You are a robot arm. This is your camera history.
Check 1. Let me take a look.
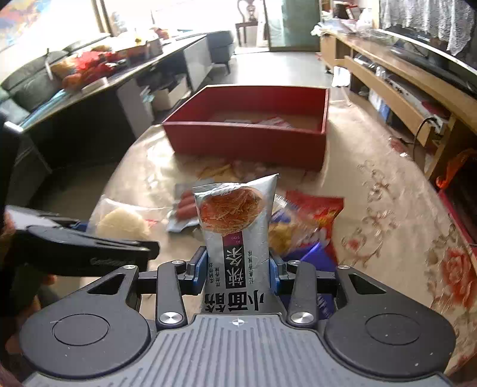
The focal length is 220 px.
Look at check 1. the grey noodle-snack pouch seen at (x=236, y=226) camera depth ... 128 mm
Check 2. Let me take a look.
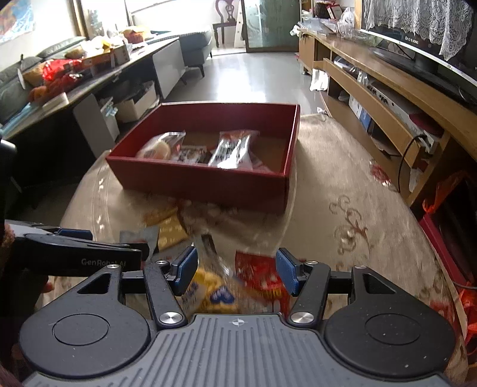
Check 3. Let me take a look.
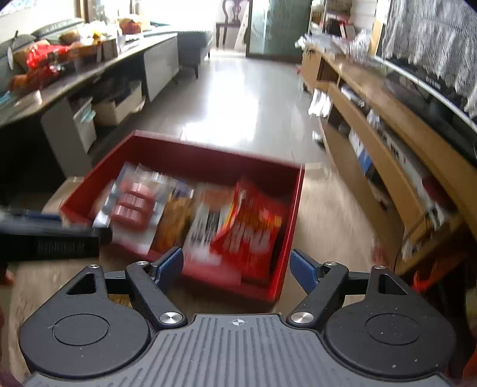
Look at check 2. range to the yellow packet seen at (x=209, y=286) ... 186 mm
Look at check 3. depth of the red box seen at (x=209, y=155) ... 304 mm
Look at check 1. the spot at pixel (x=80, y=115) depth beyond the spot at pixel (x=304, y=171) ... 225 mm
